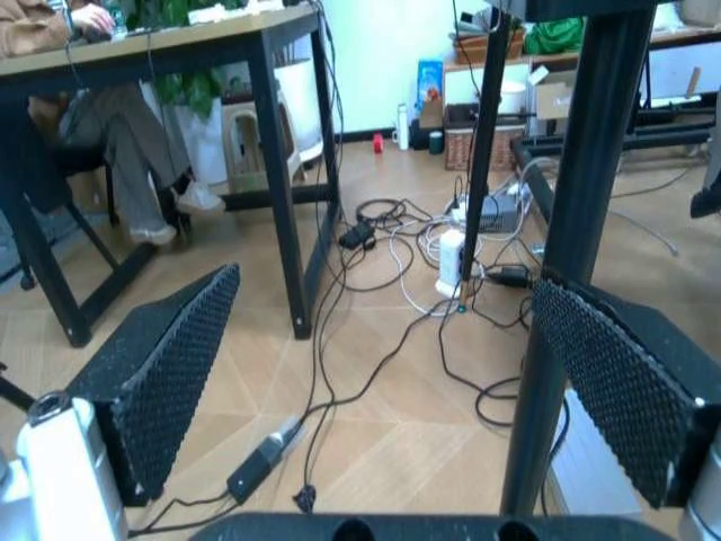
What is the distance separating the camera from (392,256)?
1511 millimetres

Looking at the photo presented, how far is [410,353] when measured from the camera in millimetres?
1107

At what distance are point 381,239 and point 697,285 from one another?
1.098 meters

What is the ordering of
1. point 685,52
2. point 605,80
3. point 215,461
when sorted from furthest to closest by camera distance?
1. point 685,52
2. point 215,461
3. point 605,80

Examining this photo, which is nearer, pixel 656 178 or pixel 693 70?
pixel 656 178

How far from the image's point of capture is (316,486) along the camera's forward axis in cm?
84.9

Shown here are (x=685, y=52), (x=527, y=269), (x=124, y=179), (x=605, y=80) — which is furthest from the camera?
(x=685, y=52)

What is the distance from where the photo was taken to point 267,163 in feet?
3.239

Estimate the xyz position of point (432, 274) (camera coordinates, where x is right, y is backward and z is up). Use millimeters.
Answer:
(279, -1386, -4)

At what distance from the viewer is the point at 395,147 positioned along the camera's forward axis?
2.523 metres

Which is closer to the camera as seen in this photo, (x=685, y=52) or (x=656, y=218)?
(x=656, y=218)

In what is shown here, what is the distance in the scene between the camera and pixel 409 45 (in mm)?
2410

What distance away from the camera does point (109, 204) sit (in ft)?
6.789

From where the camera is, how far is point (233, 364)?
3.858ft

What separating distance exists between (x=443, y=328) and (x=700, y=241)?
40.04 inches

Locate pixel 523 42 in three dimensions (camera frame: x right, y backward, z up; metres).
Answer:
(0.945, -2.081, 0.994)

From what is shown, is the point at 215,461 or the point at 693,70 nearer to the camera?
the point at 215,461

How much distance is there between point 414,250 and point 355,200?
1.853 feet

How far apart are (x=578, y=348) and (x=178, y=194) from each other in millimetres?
1806

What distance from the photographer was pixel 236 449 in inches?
37.28

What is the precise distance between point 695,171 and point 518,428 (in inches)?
77.61

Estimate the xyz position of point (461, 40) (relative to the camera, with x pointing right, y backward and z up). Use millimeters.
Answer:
(596, -2108, 1015)

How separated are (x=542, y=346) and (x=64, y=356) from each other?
156.7cm
